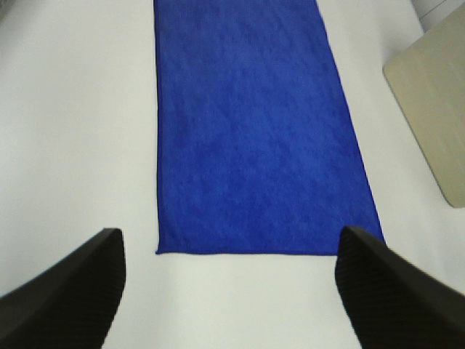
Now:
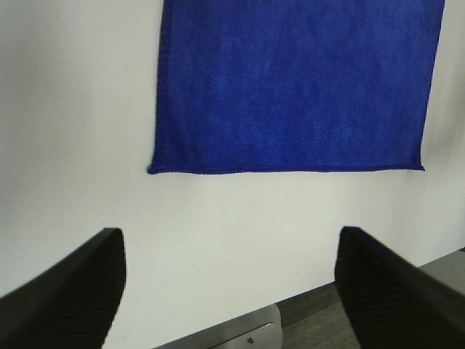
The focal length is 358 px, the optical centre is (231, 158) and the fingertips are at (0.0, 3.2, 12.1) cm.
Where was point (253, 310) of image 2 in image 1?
out of view
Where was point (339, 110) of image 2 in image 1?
[291, 211]
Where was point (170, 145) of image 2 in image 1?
[168, 236]
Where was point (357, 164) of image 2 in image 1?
[322, 249]
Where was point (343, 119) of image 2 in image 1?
[296, 217]
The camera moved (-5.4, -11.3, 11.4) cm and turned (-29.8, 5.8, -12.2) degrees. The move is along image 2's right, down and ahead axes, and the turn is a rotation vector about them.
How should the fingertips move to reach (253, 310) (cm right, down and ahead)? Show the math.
Same point in image 1: out of view, so can't triangulate
Depth ≈ 28.4 cm
Right of the camera ≈ 1.8 cm
Down from the camera ≈ 11.9 cm
From the fingertips = (right, down, depth) - fingertips = (1.8, 11.9, 28.4) - (0.0, 3.2, 12.1) = (1.8, 8.7, 16.3) cm
Between the fingers? no
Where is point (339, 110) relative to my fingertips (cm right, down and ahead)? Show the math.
Same point in image 1: (291, 211)
Lens distortion: small
Without the rotation = (291, 211) rotated by (29.8, -5.8, 12.2) degrees = (264, 28)
Disparity in y = 28 - 110 = -82 px
Pixels from centre = 28 - 158 = -130 px
Depth = (focal length · move down - pixels from centre · move ahead) / disparity = (358 · (-11.3) - (-130) · 11.4) / (-82) = (-4045.4 - (-1482)) / (-82) = -2563.4 / (-82) = 31.3 cm
Right of the camera = (x - centre x) · depth / focal length = (339 - 231) · 31.3 / 358 = 9.4 cm
Down from the camera = (y - centre y) · depth / focal length = (110 - 158) · 31.3 / 358 = -4.2 cm
From the fingertips = (right, down, depth) - fingertips = (9.4, -4.2, 31.3) - (0.0, 3.2, 12.1) = (9.4, -7.4, 19.2) cm
Between the fingers? no
